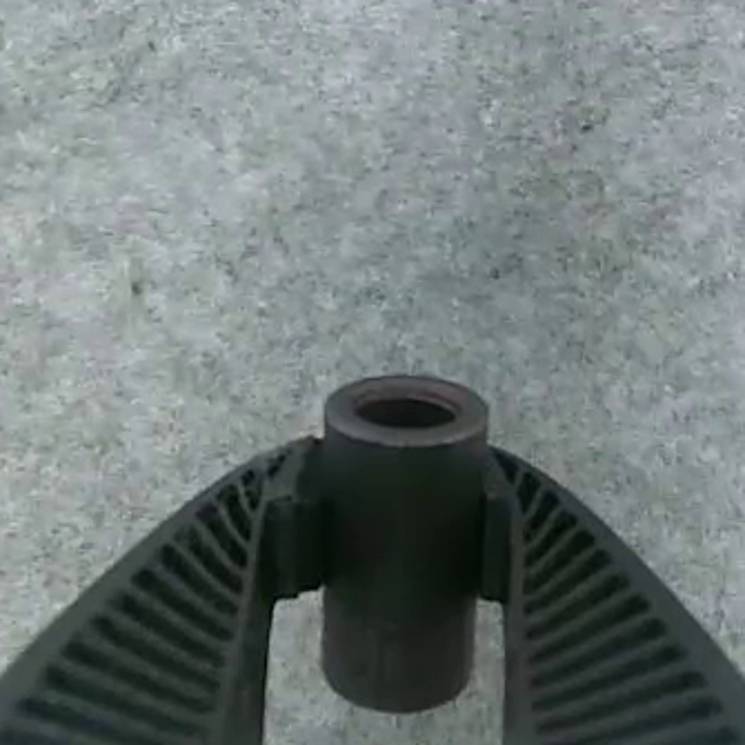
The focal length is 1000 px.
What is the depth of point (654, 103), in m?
0.315
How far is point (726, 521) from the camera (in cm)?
27.6
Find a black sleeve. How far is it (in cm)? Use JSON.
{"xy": [403, 519], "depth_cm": 12.5}
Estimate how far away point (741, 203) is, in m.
0.304
